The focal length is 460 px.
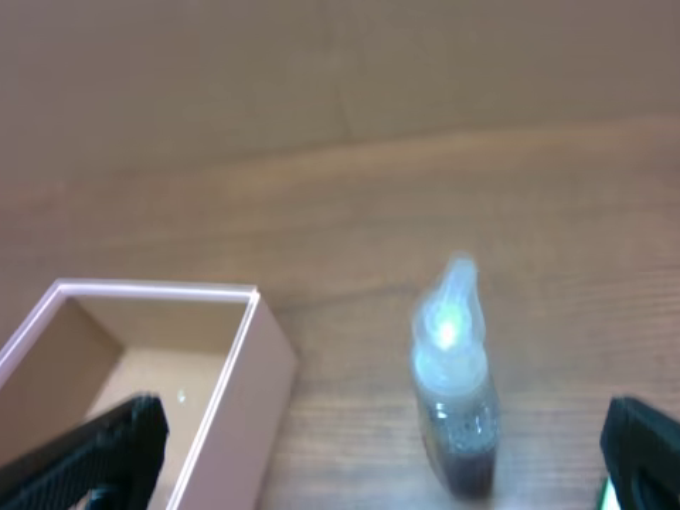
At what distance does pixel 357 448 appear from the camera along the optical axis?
13.83 inches

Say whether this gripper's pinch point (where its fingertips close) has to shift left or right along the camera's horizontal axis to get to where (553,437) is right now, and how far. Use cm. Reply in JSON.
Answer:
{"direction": "right", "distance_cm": 14.8}

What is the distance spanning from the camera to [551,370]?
356 mm

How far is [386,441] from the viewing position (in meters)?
0.350

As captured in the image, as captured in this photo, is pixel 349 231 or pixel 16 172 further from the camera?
pixel 16 172

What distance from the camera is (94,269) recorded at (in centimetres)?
56.6

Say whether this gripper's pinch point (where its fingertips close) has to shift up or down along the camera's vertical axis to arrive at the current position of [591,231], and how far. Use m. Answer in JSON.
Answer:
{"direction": "up", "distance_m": 0.058}

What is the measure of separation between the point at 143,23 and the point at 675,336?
617mm

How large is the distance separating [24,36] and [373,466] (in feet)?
1.985

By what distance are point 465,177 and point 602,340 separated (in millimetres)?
247

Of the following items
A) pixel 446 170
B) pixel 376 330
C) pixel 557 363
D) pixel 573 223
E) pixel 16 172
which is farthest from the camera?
pixel 16 172

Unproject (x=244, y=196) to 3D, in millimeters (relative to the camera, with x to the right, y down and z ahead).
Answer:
(-121, -76, 603)

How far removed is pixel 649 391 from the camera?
1.072ft

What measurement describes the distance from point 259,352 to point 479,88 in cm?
41.4

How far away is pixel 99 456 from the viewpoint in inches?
3.06

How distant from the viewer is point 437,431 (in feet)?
0.820

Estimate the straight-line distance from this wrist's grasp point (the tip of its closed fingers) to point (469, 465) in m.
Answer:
0.194

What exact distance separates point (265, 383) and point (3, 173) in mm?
622

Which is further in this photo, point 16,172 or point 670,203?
point 16,172

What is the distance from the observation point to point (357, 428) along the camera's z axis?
1.190ft

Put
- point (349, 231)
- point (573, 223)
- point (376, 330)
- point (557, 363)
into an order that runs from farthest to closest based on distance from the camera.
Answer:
point (349, 231) → point (573, 223) → point (376, 330) → point (557, 363)

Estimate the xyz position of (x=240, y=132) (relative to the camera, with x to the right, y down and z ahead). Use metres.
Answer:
(-0.133, -0.165, 0.632)

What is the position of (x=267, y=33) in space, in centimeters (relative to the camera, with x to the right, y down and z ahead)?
(-8.2, -25.2, 52.7)

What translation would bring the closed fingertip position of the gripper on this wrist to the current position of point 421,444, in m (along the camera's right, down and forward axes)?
(0.054, 0.108, 0.247)

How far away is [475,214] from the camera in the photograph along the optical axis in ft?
1.612

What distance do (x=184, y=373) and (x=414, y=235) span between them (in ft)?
0.861

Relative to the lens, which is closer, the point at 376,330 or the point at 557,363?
the point at 557,363
